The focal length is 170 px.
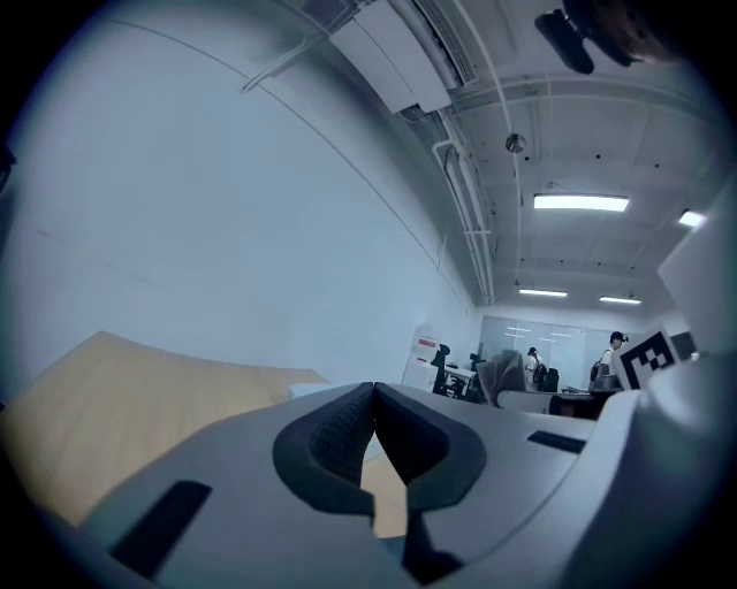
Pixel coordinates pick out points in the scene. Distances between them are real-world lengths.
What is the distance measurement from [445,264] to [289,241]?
2.324 meters

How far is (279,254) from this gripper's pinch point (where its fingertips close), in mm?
909

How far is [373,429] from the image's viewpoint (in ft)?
0.322

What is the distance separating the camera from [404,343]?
6.002 ft

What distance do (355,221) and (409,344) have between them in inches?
55.09

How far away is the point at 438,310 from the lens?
2458 mm

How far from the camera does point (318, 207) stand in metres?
0.968

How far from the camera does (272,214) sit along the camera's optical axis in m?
0.772

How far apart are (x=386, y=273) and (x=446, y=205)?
80.45 inches

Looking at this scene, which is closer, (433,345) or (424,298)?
(433,345)

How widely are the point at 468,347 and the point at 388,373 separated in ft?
11.588

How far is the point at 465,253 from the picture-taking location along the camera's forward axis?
3.450m

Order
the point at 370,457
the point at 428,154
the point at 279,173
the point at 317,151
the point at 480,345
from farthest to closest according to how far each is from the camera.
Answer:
the point at 480,345
the point at 428,154
the point at 317,151
the point at 279,173
the point at 370,457

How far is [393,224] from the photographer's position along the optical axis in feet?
5.064

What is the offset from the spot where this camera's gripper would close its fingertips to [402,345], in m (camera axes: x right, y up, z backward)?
(0.312, -0.455, -1.679)

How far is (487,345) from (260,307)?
5284 millimetres

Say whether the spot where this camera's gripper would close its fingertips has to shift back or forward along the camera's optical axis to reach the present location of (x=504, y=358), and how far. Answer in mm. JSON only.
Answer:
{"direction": "forward", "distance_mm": 50}

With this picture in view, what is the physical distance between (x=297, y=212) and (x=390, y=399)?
3.426 feet

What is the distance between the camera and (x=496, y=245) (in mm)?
3648

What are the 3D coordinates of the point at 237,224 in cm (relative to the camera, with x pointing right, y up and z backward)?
(-62.2, 33.9, -65.6)

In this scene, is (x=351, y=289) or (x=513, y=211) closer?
(x=351, y=289)

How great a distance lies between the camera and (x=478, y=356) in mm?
3830

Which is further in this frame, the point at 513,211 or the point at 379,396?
the point at 513,211

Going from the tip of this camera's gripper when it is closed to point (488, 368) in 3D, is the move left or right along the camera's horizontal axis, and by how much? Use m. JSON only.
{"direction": "right", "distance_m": 0.128}

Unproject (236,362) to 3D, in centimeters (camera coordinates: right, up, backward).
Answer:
(-61.8, -29.8, -65.1)

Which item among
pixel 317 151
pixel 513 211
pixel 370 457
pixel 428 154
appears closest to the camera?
pixel 370 457

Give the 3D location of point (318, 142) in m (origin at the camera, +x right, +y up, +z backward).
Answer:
(-0.352, 1.022, -0.888)
